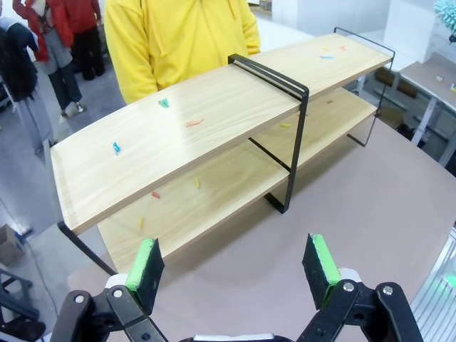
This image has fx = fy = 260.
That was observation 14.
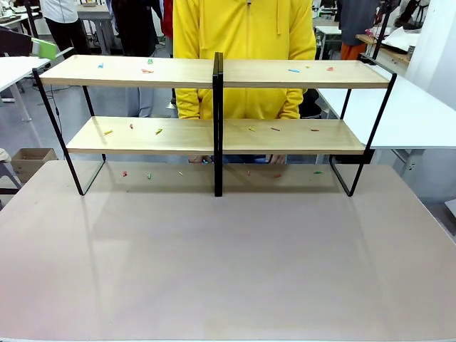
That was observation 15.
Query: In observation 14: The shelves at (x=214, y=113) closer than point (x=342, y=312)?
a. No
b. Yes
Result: a
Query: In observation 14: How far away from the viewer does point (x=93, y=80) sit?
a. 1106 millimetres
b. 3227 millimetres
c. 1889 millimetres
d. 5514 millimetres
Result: b
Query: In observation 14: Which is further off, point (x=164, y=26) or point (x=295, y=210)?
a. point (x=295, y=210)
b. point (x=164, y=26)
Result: a
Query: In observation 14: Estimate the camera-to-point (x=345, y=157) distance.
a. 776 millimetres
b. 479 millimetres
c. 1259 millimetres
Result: a
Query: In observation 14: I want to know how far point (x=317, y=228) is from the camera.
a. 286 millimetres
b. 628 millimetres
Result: b
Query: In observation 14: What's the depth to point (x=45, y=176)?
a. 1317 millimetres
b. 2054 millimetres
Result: b
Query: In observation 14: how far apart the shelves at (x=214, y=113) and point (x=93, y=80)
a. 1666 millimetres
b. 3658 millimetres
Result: b
